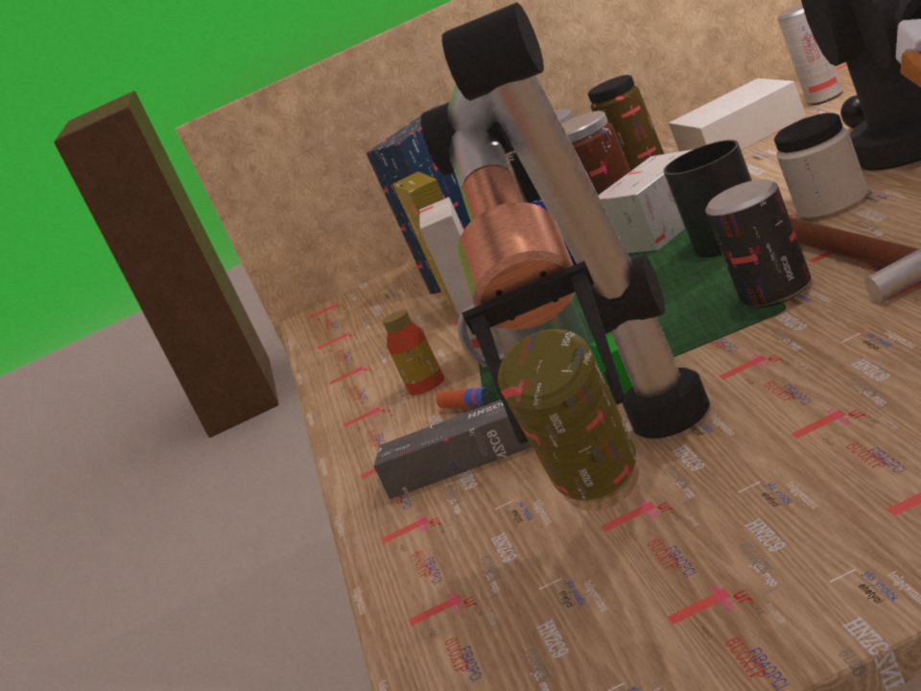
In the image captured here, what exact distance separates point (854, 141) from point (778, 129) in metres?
0.311

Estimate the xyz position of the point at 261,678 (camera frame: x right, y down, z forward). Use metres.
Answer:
(-0.369, 0.616, 2.738)

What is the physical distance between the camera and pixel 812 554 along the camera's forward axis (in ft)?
3.357

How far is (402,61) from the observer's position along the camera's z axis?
2.135 meters

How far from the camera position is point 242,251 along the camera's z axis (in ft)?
7.098

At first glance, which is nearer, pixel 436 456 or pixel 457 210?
pixel 436 456

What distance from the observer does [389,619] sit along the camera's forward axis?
119.5 cm

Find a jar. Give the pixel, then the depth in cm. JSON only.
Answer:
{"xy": [820, 166], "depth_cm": 160.2}

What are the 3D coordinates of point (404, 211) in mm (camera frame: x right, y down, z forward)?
(-74, -177, 1955)

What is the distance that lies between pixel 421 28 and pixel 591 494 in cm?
127.7

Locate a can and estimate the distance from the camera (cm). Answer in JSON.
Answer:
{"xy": [809, 59], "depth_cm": 203.7}

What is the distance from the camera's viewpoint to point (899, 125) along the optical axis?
168.8 centimetres

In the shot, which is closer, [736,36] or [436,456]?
[436,456]

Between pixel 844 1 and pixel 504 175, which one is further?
pixel 844 1

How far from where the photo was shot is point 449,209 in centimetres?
161.1

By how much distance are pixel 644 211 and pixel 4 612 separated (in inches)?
95.32

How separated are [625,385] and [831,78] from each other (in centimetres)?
84.3

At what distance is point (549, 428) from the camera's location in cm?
93.0

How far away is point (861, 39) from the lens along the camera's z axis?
1.649m
